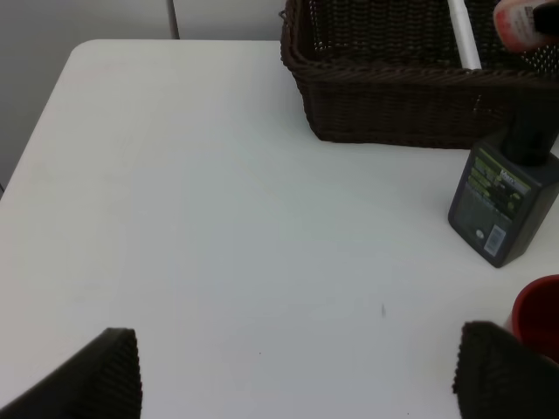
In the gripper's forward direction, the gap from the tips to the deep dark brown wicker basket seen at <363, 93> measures 39.2 cm.
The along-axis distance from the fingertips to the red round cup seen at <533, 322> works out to 21.5 cm.
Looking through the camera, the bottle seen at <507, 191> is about 40.0 cm away.
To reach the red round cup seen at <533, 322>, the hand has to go right.
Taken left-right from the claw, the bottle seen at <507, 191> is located 16.6 cm to the right.
